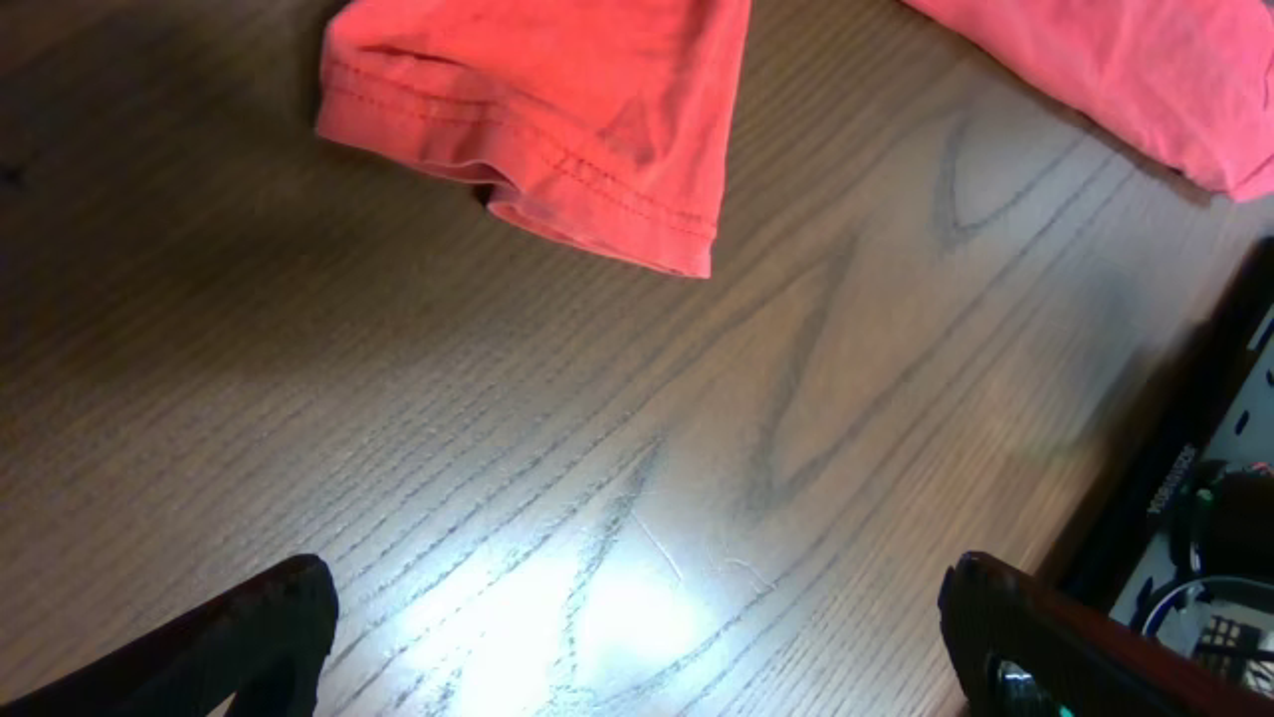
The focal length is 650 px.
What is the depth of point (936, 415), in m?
0.274
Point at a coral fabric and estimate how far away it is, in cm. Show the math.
Pixel: (554, 100)
Edge pixels: (323, 83), (726, 139)
Apparent size = sqrt((726 - 323)^2 + (139 - 83)^2) = 407 px
Physical size ≈ 11.8 cm
Distance from the camera = focal length * physical size / apparent size = 650 * 11.8 / 407 = 18.8 cm
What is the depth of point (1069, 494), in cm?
31.6
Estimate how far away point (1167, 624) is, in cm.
30.5
